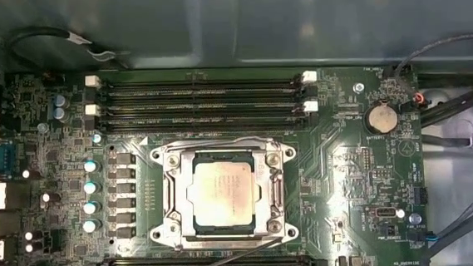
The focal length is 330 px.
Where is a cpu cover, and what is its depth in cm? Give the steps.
Pixel: (273, 192)
Opposite edges: (163, 193), (284, 192)
Apparent size = √((284 - 163)² + (193 - 192)²) = 121 px
Actual size ≈ 8.3 cm
Distance = focal length × actual size / apparent size = 330 × 8.3 / 121 = 22.6 cm
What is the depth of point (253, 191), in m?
0.225
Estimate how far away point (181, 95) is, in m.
0.234
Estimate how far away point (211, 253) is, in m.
0.228
